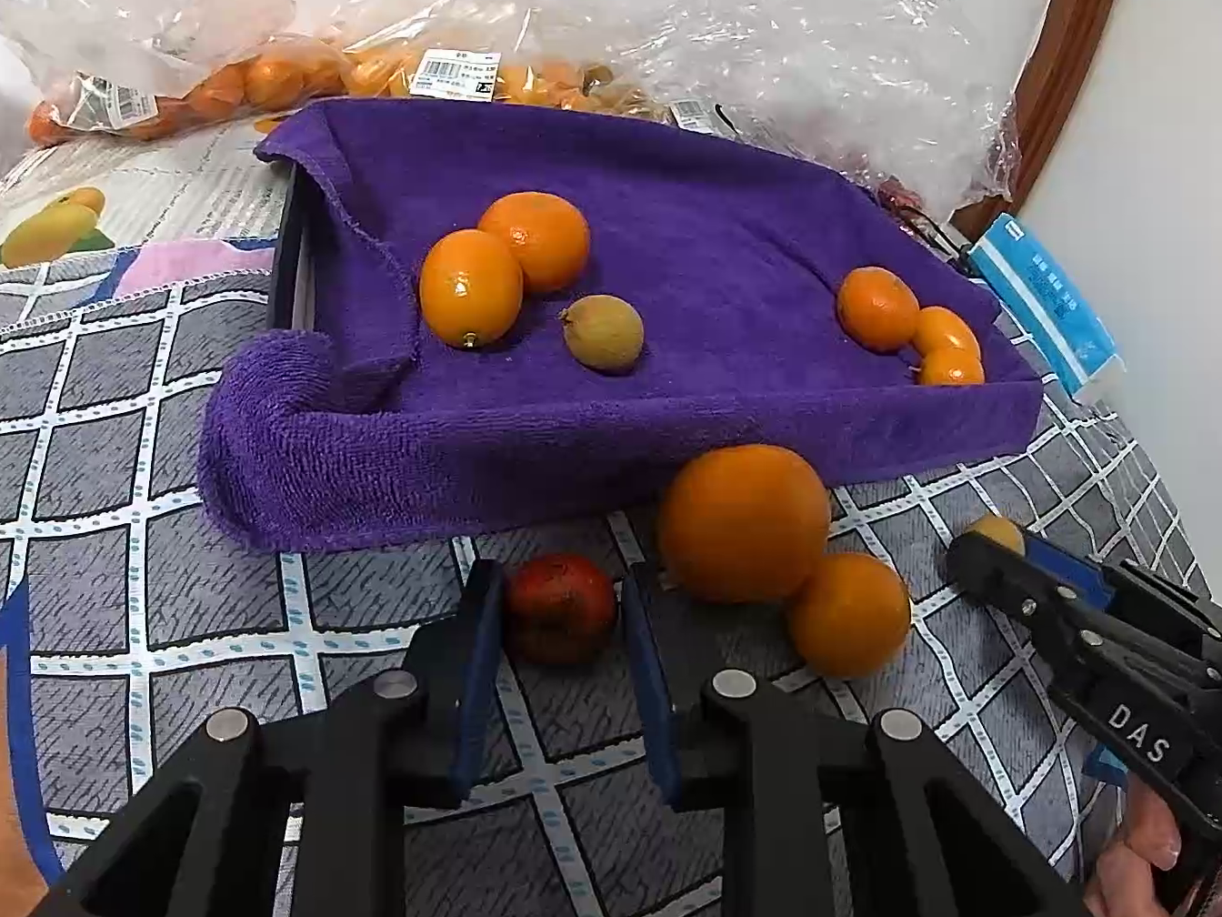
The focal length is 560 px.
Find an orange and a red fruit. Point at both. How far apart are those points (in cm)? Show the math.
Orange: pixel (745, 512), depth ≈ 11.5 cm
Red fruit: pixel (558, 599), depth ≈ 11.0 cm
Difference across the image ≈ 4.3 cm
Depth difference = 11.5 - 11.0 = 0.5 cm
Total distance = √(difference across the image² + depth difference²) = √(4.3² + 0.5²) = 4.3 cm
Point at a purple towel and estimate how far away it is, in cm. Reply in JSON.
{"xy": [351, 430], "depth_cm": 10.0}
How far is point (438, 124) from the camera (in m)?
0.230
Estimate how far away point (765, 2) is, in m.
0.279
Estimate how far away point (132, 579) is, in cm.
10.1
